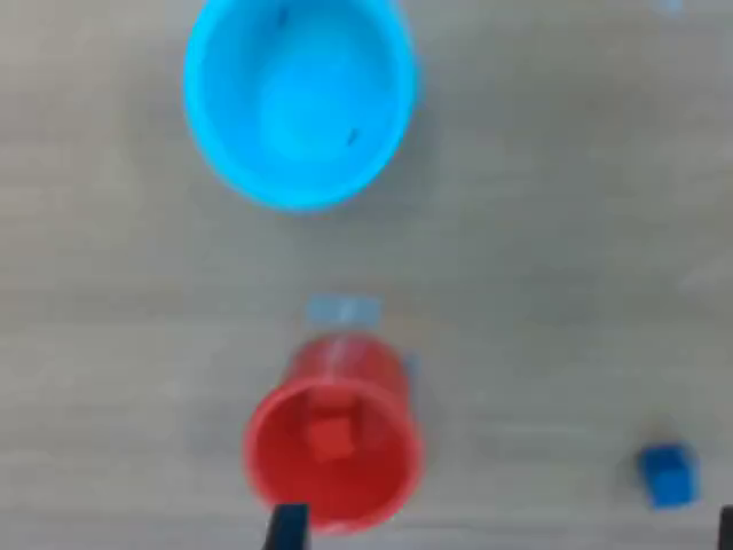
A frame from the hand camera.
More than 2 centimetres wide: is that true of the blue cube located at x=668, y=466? Yes
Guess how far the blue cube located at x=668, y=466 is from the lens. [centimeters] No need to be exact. Around 41 centimetres
